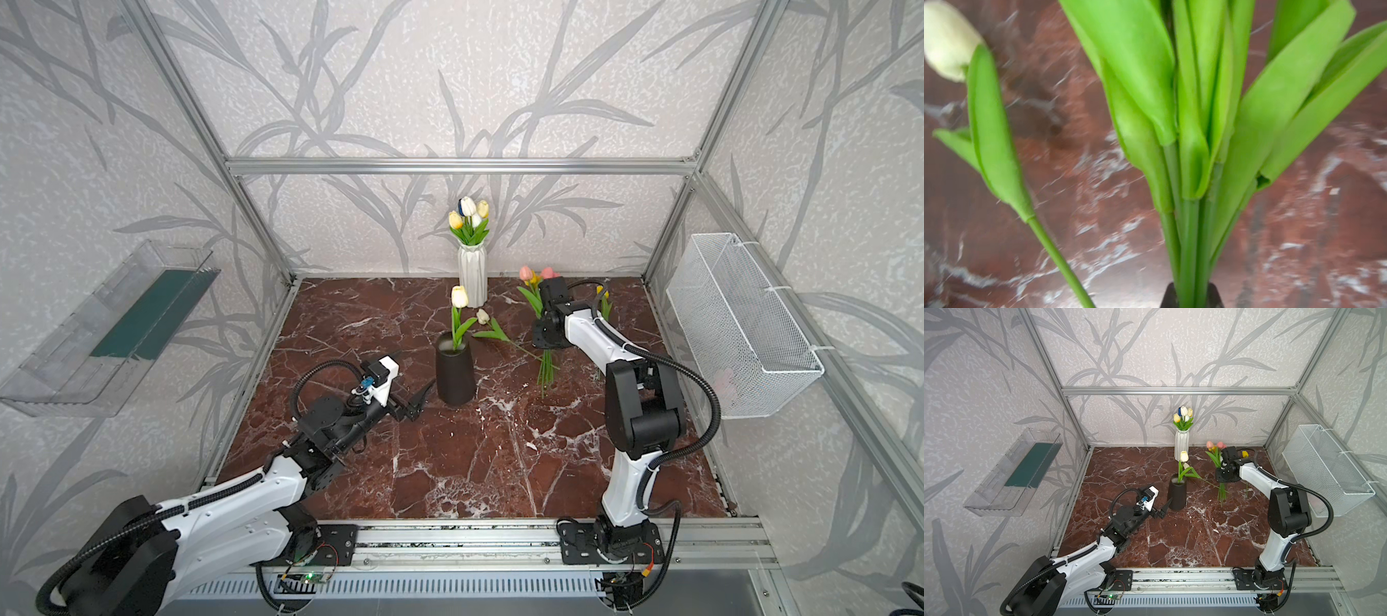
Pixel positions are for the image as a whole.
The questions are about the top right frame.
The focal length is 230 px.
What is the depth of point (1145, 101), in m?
0.067
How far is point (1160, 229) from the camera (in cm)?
17.5
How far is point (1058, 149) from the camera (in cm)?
17.7
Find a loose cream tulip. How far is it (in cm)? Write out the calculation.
Position in the image: (946, 41)
Edges: (928, 66), (961, 13)
Apparent span = sqrt((961 - 928)^2 + (66 - 13)^2) = 62 px
Actual span ≈ 4.1 cm
Depth = focal length * actual span / apparent span = 230 * 4.1 / 62 = 15.2 cm
